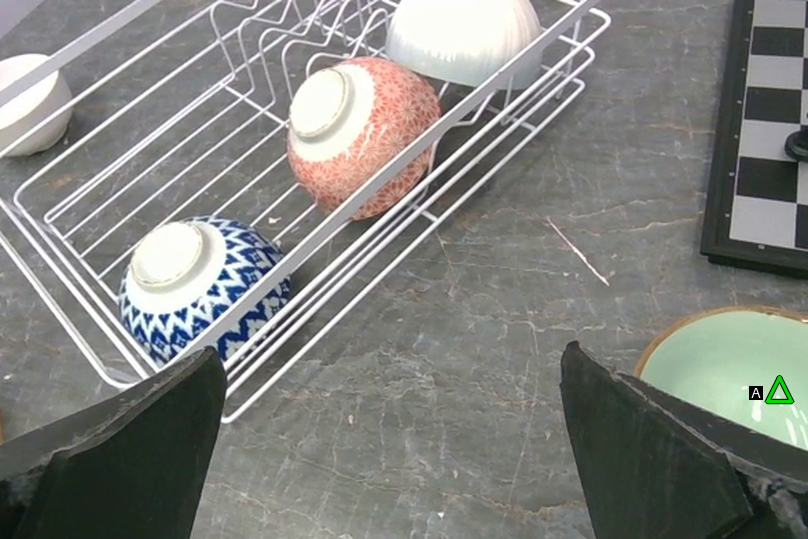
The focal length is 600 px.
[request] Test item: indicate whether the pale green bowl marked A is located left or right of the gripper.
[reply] right
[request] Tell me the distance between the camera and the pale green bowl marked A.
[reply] about 293 mm
